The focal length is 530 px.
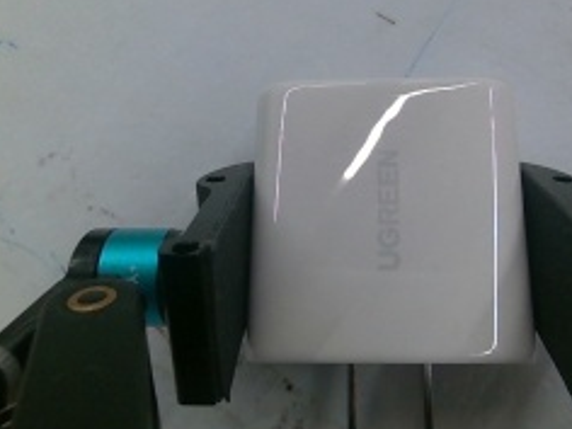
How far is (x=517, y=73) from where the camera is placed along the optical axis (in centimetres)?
11.7

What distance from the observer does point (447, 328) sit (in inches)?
2.96

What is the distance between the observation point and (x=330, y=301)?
7.7cm

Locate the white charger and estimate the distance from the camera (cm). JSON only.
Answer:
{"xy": [386, 214], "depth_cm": 7.7}

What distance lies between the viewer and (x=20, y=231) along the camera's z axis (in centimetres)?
12.6

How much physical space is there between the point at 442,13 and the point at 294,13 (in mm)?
36

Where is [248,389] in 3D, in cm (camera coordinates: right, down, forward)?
(-0.7, 3.6, 11.0)

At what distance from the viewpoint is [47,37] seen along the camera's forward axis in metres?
0.14

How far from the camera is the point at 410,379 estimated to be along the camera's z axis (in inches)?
4.15

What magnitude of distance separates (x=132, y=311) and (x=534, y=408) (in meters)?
0.08

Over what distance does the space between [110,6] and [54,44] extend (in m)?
0.02

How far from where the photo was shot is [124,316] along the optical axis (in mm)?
64

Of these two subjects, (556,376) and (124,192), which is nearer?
(556,376)

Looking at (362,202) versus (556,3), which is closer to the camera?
(362,202)

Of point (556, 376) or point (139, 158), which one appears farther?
point (139, 158)

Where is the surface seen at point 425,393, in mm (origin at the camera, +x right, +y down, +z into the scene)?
(28, 36, 103)

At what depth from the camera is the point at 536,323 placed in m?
0.08
